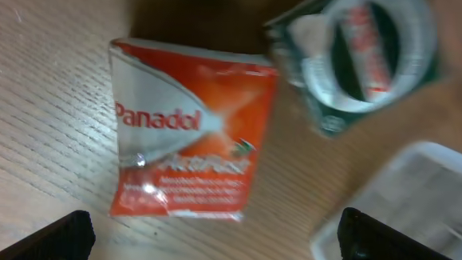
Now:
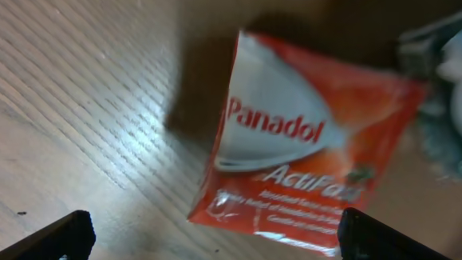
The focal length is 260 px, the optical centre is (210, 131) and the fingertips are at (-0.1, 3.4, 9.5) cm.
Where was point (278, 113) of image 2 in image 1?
[156, 110]
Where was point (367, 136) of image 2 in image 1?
[239, 117]
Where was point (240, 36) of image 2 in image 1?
[110, 47]
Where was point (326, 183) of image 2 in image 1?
[215, 162]
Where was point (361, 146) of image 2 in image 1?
[237, 126]
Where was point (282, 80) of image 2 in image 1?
[153, 81]
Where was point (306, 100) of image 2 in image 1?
[178, 95]
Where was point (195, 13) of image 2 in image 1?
[79, 21]
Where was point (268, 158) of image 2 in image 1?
[159, 149]
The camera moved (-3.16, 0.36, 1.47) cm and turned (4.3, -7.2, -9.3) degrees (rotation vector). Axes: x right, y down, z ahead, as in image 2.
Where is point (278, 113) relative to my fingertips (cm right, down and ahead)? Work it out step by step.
Same point in image 1: (156, 110)
Lens distortion: small
Corrected for the turn = (156, 110) rotated by (-4.3, 7.2, 9.3) degrees = (192, 124)
Parallax in x = 192 - 278 = -86 px
Pixels from centre = 192 - 210 = -18 px
Depth = (focal length * move right - pixels from centre * move ahead) / parallax = (260 * (-3.16) - (-18) * 1.47) / (-86) = (-821.6 - (-26.46)) / (-86) = -795.14 / (-86) = 9.2 cm
Right of the camera = (x - centre x) * depth / focal length = (278 - 210) * 9.2 / 260 = 2.4 cm
Down from the camera = (y - centre y) * depth / focal length = (113 - 131) * 9.2 / 260 = -0.6 cm
Offset = (right, down, depth) - fingertips = (2.4, -0.6, 9.2) - (-0.1, 3.4, 9.5) = (2.5, -4.0, -0.3) cm
Between the fingers? no
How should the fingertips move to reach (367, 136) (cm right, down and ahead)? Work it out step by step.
Same point in image 1: (239, 117)
Lens distortion: small
Corrected for the turn = (239, 117) rotated by (-4.3, 7.2, 9.3) degrees = (273, 144)
Parallax in x = 273 - 367 = -94 px
Pixels from centre = 273 - 210 = 63 px
Depth = (focal length * move right - pixels from centre * move ahead) / parallax = (260 * (-3.16) - 63 * 1.47) / (-94) = (-821.6 - 92.61) / (-94) = -914.21 / (-94) = 9.7 cm
Right of the camera = (x - centre x) * depth / focal length = (367 - 210) * 9.7 / 260 = 5.9 cm
Down from the camera = (y - centre y) * depth / focal length = (136 - 131) * 9.7 / 260 = 0.2 cm
Offset = (right, down, depth) - fingertips = (5.9, 0.2, 9.7) - (-0.1, 3.4, 9.5) = (6.0, -3.2, 0.2) cm
Between the fingers? no
